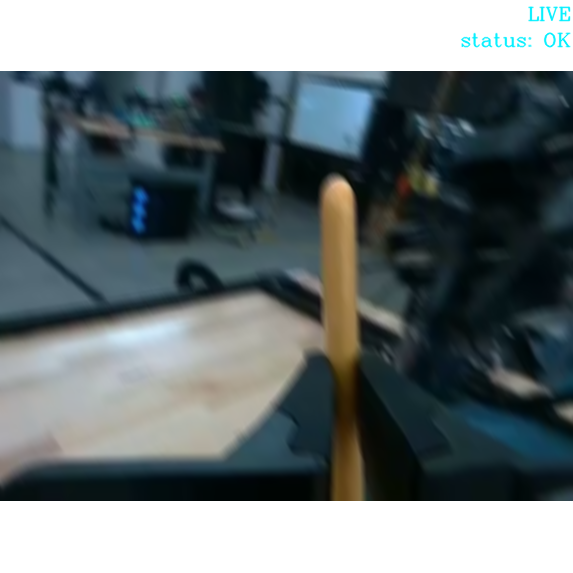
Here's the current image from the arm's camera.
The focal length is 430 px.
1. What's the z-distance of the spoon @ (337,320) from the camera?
approx. 0.3 feet
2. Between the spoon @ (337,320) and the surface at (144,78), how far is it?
approx. 16.3 feet
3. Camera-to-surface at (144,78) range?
approx. 14.3 feet
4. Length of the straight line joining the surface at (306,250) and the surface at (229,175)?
approx. 3.8 feet
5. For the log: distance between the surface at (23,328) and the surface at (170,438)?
approx. 0.9 feet
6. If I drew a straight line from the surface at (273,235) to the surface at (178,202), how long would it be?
approx. 4.0 feet
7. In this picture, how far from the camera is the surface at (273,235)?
approx. 15.4 feet
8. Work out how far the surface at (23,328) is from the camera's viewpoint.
approx. 1.9 feet
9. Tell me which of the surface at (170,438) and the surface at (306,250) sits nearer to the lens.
the surface at (170,438)
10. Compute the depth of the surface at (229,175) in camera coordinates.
approx. 15.3 feet
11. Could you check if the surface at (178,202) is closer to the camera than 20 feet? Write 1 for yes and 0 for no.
1
